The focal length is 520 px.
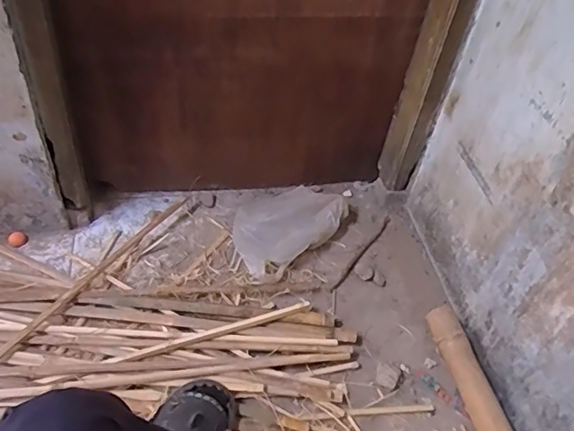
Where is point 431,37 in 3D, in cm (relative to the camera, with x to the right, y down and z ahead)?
(33.0, -40.6, 121.0)

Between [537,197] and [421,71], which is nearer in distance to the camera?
[537,197]

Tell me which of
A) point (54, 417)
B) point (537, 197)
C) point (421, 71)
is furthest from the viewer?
point (421, 71)

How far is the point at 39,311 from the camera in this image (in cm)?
113.1

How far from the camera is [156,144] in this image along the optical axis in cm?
143.7

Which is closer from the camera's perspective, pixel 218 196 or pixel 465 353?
pixel 465 353

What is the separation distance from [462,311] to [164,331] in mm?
693

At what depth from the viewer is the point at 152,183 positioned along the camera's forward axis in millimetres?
1507

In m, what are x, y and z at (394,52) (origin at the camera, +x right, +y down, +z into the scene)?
(0.265, -0.403, 1.310)

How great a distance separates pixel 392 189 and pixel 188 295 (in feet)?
2.161

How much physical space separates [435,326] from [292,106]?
658 mm

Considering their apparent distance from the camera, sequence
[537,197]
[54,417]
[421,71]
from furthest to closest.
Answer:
[421,71], [537,197], [54,417]

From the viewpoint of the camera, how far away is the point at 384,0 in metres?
1.205

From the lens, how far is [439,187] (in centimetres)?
134.6

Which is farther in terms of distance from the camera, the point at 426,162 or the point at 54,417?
the point at 426,162

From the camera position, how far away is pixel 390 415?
1.077 meters

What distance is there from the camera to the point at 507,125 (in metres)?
1.060

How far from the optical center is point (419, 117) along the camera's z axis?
1.318 metres

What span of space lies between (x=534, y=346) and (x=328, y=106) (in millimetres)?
757

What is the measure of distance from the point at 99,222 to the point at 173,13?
58.2cm

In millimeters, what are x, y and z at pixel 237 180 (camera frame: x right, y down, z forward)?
(-146, -101, 1526)

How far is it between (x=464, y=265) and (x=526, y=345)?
253mm

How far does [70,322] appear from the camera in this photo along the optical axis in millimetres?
1161
